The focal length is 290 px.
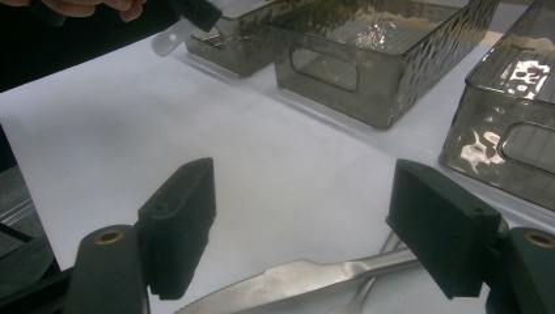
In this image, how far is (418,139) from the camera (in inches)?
10.25

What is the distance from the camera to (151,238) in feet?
0.217

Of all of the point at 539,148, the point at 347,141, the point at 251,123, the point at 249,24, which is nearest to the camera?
the point at 539,148

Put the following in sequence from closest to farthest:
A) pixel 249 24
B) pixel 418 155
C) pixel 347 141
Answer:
pixel 418 155 < pixel 347 141 < pixel 249 24

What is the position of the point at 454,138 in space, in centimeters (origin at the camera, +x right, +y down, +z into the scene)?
(13.3, -1.4, 21.2)

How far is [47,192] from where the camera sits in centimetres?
26.7

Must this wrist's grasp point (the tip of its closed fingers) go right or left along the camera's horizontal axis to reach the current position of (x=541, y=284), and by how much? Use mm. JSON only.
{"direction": "right", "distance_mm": 39}

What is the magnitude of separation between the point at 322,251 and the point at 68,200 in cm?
23.0

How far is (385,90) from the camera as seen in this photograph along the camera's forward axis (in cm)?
24.2

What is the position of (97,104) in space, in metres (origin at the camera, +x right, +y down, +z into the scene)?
(-0.237, -0.070, 0.373)

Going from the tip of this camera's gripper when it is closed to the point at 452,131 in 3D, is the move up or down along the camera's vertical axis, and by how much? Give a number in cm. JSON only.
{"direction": "up", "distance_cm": 2.6}

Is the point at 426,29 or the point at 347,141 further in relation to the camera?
the point at 426,29

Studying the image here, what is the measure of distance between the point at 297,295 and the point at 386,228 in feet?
0.272

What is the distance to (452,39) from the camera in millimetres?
287

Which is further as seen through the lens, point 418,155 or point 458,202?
point 418,155

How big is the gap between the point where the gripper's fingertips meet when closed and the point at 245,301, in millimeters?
89

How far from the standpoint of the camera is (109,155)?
11.69 inches

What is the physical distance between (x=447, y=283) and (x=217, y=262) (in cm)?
15.6

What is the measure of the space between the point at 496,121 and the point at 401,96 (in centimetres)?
8.3

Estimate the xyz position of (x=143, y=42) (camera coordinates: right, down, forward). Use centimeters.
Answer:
(-23.8, -20.4, 50.4)

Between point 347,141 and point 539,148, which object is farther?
point 347,141

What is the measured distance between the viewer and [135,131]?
32.0 centimetres

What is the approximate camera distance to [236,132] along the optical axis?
29.8 cm

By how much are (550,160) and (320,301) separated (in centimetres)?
17.0

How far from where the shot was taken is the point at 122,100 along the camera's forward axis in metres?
0.373

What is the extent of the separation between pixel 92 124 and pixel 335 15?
13.27 inches

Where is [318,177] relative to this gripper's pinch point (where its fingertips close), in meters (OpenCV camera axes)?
(0.027, 0.011, 0.130)
